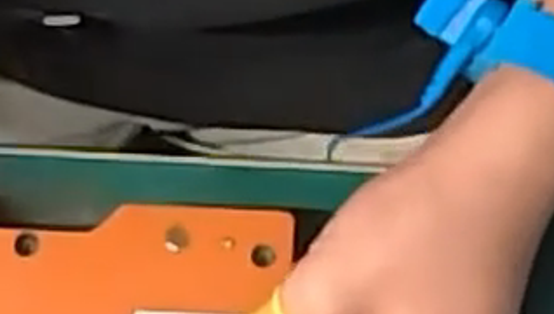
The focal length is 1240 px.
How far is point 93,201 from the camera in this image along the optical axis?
45.3 centimetres

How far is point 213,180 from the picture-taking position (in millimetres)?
457

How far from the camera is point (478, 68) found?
1.269ft

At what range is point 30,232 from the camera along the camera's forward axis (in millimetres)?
407

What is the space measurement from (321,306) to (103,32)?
207 mm

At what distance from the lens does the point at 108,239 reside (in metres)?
0.406

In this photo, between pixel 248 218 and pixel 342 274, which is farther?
pixel 248 218

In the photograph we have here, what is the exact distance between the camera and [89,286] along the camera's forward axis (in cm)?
40.2

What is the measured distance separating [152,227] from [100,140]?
0.195 m

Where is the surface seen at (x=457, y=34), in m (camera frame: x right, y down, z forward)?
(0.056, -0.038, 0.387)

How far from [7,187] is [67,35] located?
0.092 m

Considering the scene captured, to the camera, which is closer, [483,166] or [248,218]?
[483,166]

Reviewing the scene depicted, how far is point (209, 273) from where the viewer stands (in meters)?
0.400

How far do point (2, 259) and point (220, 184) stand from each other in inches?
3.44

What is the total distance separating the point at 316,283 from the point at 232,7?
15.1 cm

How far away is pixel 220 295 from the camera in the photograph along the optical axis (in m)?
0.397

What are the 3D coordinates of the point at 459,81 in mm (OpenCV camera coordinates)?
(58, -24, 393)

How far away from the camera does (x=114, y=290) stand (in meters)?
0.401

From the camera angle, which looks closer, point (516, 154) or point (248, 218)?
point (516, 154)

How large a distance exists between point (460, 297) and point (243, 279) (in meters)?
0.079

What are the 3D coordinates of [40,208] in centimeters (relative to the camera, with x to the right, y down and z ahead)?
(-8.3, 1.8, 44.7)
